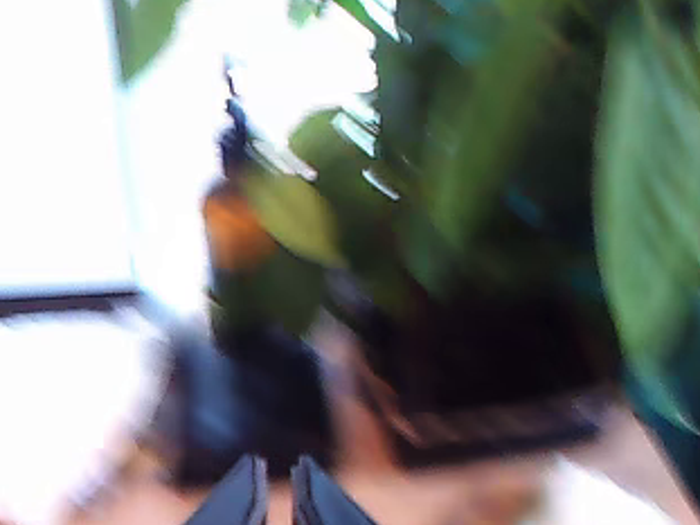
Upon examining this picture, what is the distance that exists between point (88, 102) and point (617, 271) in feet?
0.879

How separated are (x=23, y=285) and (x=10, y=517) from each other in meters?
0.128

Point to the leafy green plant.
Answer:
(608, 111)

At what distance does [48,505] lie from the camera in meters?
0.516

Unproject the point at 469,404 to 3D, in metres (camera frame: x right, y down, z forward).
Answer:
(0.065, 0.079, 0.573)

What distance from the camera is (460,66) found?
430 millimetres

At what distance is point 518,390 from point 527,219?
12.7 centimetres

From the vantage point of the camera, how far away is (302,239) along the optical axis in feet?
1.535

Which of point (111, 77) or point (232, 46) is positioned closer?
point (111, 77)

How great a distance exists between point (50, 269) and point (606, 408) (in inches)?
11.46

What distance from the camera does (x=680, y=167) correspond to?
254mm

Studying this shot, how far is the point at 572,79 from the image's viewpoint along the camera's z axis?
16.41 inches

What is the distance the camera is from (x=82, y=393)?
1.765 ft

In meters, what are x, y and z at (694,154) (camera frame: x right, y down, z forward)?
(0.083, -0.026, 0.256)

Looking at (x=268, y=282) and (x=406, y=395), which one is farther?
(x=406, y=395)

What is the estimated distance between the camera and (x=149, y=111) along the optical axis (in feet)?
1.474

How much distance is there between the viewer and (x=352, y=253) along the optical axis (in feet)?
1.654

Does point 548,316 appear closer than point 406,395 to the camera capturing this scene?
No
